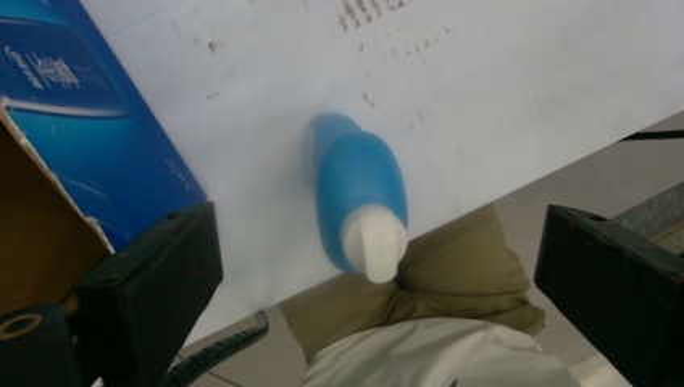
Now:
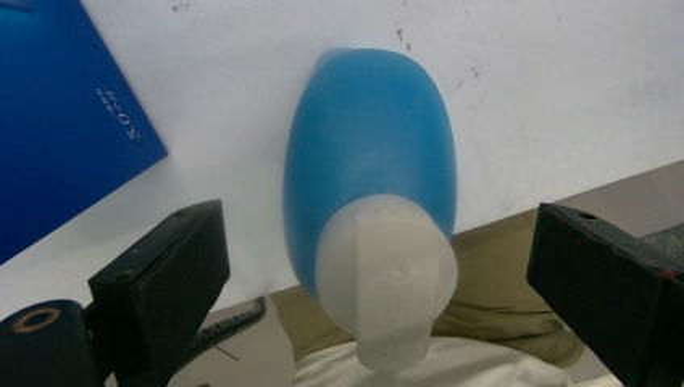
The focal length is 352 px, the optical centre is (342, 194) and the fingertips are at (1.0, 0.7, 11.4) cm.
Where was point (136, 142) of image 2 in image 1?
[190, 192]
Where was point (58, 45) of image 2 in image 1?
[143, 133]
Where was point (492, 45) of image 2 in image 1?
[430, 97]
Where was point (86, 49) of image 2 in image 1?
[153, 132]
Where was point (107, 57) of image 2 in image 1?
[163, 135]
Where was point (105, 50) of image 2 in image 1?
[161, 130]
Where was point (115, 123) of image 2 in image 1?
[178, 181]
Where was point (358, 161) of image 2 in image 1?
[355, 185]
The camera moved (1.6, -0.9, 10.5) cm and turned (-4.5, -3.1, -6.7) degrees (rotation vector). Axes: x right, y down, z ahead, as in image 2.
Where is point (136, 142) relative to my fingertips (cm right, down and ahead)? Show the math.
Match in image 1: (190, 192)
Lens distortion: small
Corrected for the turn = (190, 192) rotated by (4.5, 3.1, 6.7) degrees = (214, 148)
Shift in x = 214 − 136 = 78 px
Pixels from centre = 214 − 342 = -128 px
Depth = (focal length × move right − pixels from centre × move ahead) / shift = (352 × 1.6 − (-128) × 10.5) / 78 = (563.2 − (-1344)) / 78 = 1907.2 / 78 = 24.5 cm
Right of the camera = (x − centre x) × depth / focal length = (136 − 342) × 24.5 / 352 = -14.3 cm
Down from the camera = (y − centre y) × depth / focal length = (142 − 194) × 24.5 / 352 = -3.6 cm
Offset = (right, down, depth) − fingertips = (-14.3, -3.6, 24.5) − (1.0, 0.7, 11.4) = (-15.3, -4.3, 13.1) cm
Would closing now pinch that exact spot? no
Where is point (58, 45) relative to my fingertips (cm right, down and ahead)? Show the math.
Match in image 1: (143, 133)
Lens distortion: small
Corrected for the turn = (143, 133) rotated by (4.5, 3.1, 6.7) degrees = (174, 85)
Shift in x = 174 − 58 = 116 px
Pixels from centre = 174 − 342 = -168 px
Depth = (focal length × move right − pixels from centre × move ahead) / shift = (352 × 1.6 − (-168) × 10.5) / 116 = (563.2 − (-1764)) / 116 = 2327.2 / 116 = 20.1 cm
Right of the camera ≈ -16.4 cm
Down from the camera ≈ -8.5 cm
Offset = (right, down, depth) − fingertips = (-16.4, -8.5, 20.1) − (1.0, 0.7, 11.4) = (-17.4, -9.2, 8.7) cm
Would closing now pinch that exact spot? no
